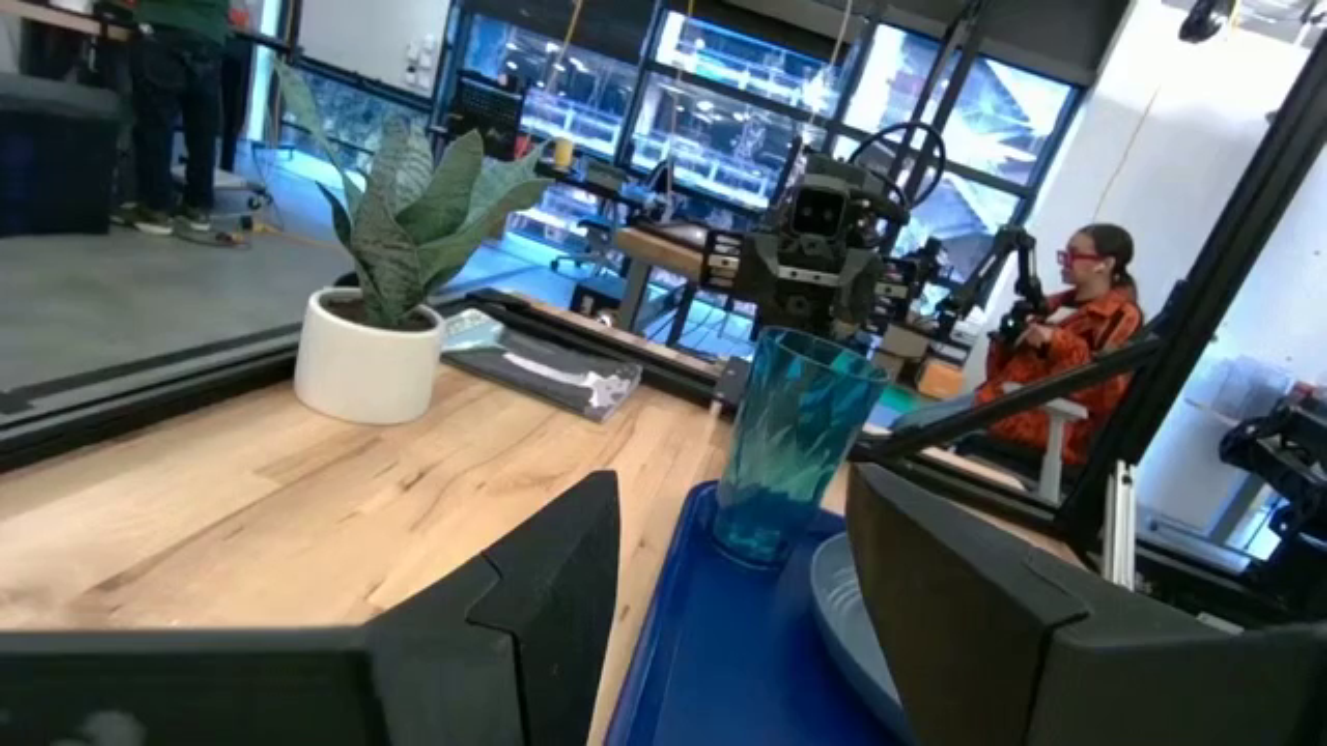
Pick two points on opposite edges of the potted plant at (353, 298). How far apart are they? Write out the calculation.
Actual size ≈ 22.3 cm
Edges: (316, 409), (412, 127)
Size in pixels = √((412 - 316)² + (409 - 127)²) = 298 px
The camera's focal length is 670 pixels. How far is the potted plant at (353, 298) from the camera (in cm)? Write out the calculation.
Distance = focal length · actual size / size in pixels = 670 · 22.3 / 298 = 50.1 cm
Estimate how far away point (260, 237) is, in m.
3.795
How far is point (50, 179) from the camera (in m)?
2.783
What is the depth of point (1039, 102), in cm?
425.9
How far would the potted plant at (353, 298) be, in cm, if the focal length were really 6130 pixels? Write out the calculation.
Distance = focal length · actual size / size in pixels = 6130 · 22.3 / 298 = 458.7 cm
